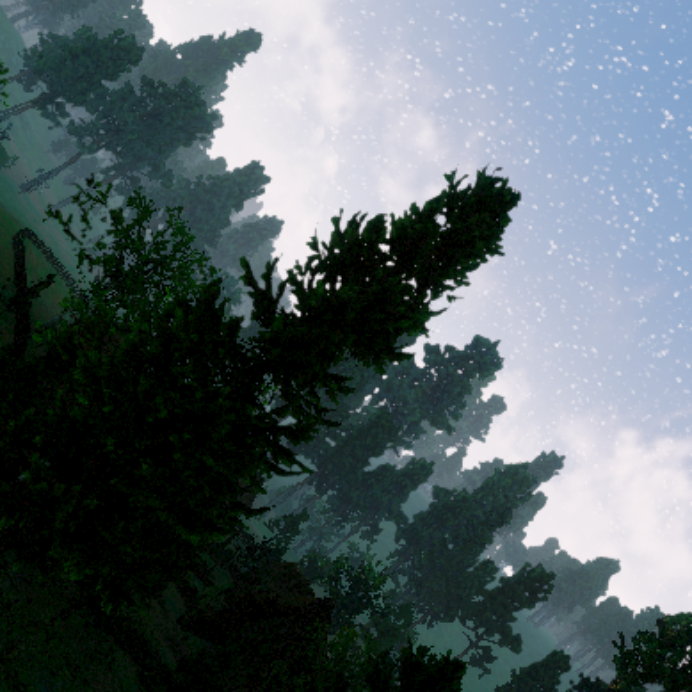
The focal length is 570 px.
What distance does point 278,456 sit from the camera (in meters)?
15.9

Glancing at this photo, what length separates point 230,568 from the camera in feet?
200

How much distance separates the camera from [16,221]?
7629 centimetres

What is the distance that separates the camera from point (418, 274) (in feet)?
60.3

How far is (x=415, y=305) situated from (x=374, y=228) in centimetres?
268

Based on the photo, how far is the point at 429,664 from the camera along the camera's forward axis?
1865 cm

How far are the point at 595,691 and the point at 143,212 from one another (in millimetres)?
75458

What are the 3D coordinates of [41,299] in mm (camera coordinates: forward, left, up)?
(75247, 37396, 4989)

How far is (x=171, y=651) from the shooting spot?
34.3 m

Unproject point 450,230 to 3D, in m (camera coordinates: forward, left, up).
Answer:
(17.85, -3.30, 3.37)

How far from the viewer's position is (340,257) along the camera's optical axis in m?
18.8

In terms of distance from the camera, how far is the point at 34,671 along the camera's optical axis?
72.9ft

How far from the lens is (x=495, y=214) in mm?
18266

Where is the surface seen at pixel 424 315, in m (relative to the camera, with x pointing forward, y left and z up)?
(17.84, -2.52, 0.81)
